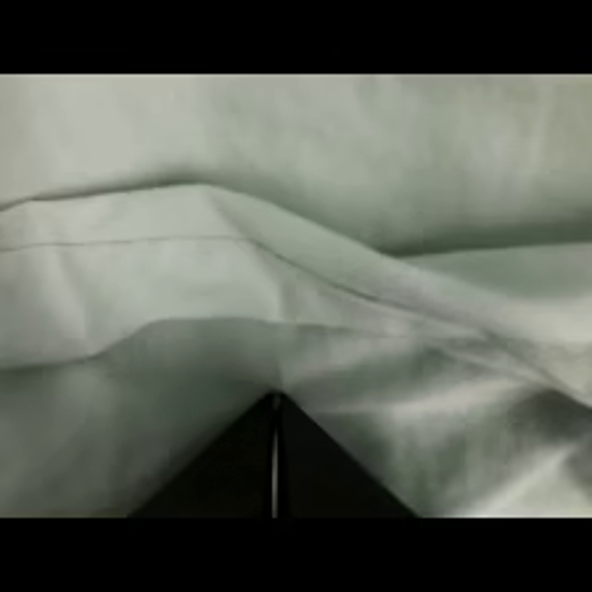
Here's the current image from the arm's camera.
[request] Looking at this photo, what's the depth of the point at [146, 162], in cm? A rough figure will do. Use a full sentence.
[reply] The point at [146, 162] sits 16 centimeters from the camera.
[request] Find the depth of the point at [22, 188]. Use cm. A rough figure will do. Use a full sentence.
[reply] The estimated depth of the point at [22, 188] from the camera is 15 centimeters.
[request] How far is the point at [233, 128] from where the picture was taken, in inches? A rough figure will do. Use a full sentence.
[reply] Along the camera's viewing axis, the point at [233, 128] is 7 inches out.
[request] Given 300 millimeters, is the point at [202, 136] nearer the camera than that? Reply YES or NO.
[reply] YES
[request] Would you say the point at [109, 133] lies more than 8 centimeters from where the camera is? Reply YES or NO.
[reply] YES
